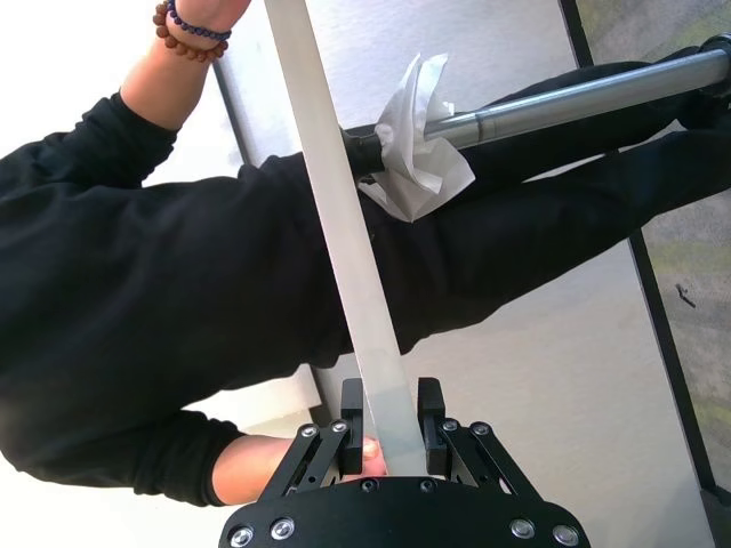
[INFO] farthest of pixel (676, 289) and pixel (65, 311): pixel (676, 289)
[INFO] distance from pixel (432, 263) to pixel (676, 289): 98.5 cm
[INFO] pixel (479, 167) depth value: 67.2 cm
